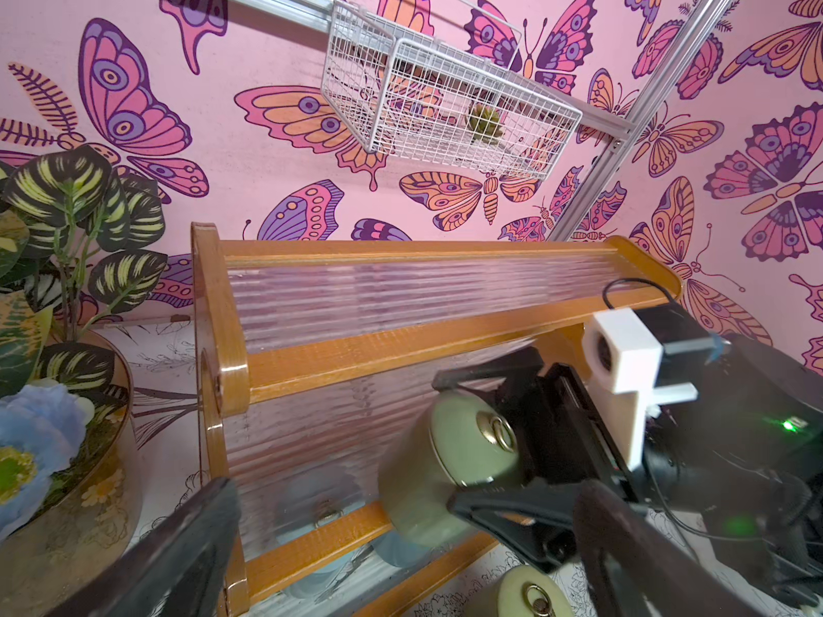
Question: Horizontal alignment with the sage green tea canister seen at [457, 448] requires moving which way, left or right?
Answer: Should be right.

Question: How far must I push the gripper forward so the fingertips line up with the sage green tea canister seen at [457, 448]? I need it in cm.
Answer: About 8.8 centimeters, forward only.

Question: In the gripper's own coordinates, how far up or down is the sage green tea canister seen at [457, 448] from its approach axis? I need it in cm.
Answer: It's 8.1 centimeters down.

